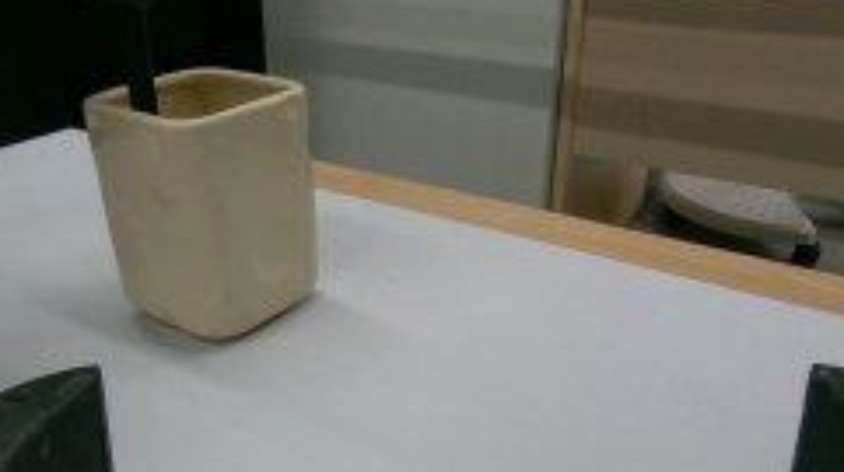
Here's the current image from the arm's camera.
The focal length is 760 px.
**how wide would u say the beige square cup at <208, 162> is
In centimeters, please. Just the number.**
9.6

